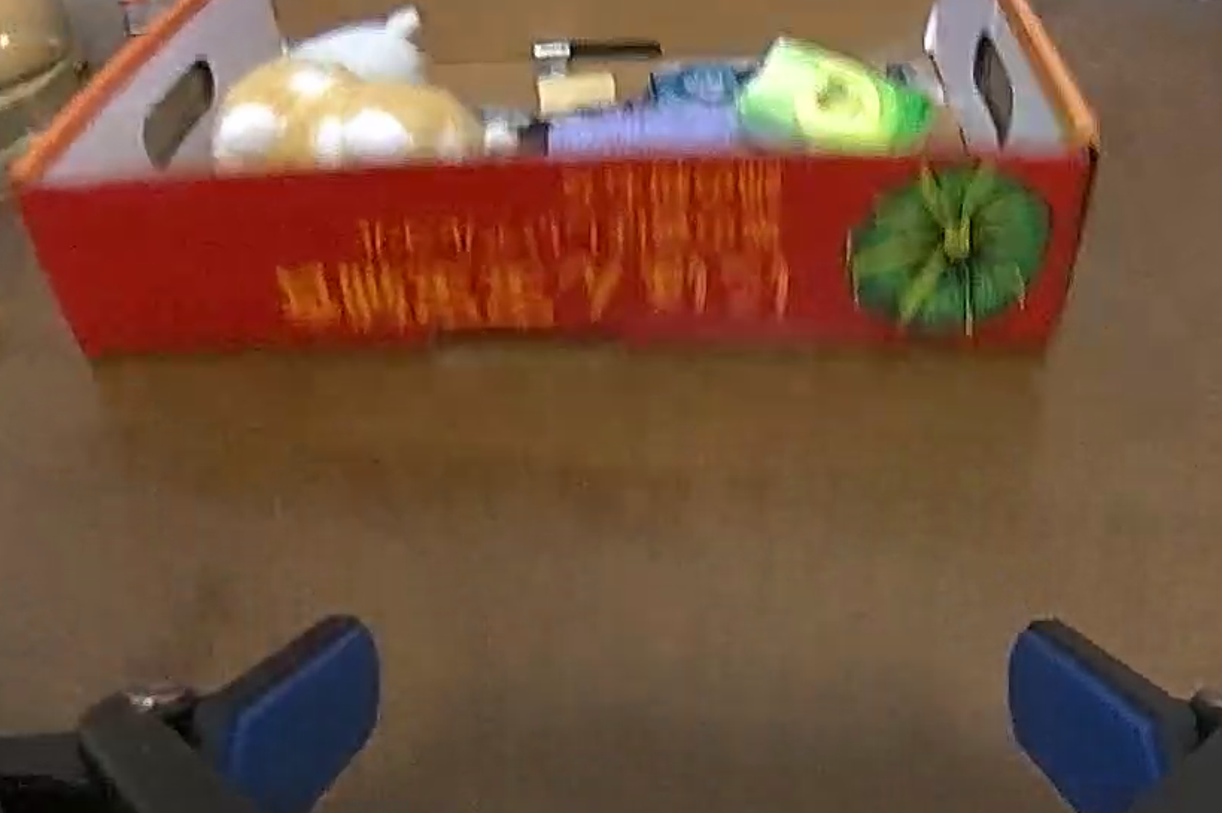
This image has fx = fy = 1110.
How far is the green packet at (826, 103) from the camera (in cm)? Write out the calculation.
Actual span ≈ 6.8 cm
Edge pixels: (747, 81), (928, 133)
Span in pixels = √((928 - 747)² + (133 - 81)²) = 188 px
Distance from the camera = focal length × actual span / span in pixels = 1110 × 6.8 / 188 = 40.1 cm
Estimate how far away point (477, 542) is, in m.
0.277
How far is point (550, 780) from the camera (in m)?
0.224
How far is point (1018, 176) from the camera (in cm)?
28.6
